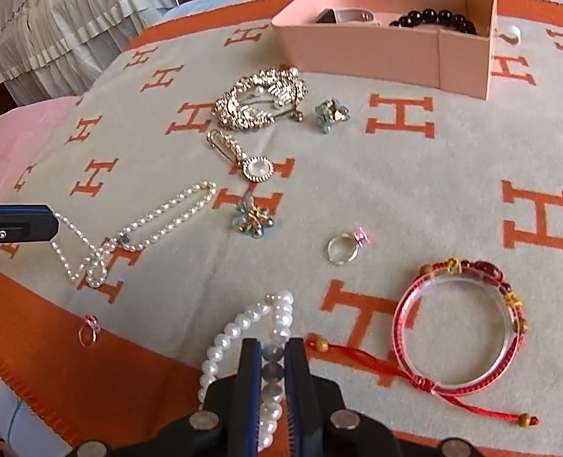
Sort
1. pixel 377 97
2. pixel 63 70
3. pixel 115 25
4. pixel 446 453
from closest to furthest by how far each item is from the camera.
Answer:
pixel 446 453, pixel 377 97, pixel 115 25, pixel 63 70

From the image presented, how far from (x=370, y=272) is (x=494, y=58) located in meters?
0.220

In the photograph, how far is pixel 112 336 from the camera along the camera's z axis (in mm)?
197

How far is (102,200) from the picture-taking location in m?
0.276

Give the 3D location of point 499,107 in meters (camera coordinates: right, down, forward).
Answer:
(0.150, -0.086, 0.209)

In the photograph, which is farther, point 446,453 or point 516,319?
point 516,319

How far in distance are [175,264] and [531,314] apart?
0.645 ft

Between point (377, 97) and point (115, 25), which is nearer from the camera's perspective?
point (377, 97)

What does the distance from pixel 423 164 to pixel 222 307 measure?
140 mm

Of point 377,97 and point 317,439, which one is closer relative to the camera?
point 317,439

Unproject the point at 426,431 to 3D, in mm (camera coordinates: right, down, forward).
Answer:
(61, 82, 124)

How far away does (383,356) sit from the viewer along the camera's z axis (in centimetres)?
14.9

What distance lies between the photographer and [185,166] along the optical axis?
0.263 m

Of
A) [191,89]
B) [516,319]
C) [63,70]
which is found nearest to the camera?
[516,319]

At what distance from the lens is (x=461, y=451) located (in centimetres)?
6.0

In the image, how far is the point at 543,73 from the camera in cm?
21.5

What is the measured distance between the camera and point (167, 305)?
19.8 centimetres

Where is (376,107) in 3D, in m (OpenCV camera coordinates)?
(0.066, -0.085, 0.239)

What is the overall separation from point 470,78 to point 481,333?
17.0 cm

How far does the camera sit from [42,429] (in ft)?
0.560

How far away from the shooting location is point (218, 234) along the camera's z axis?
215 mm

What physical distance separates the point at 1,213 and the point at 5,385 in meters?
0.143

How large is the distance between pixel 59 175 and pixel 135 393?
0.269m
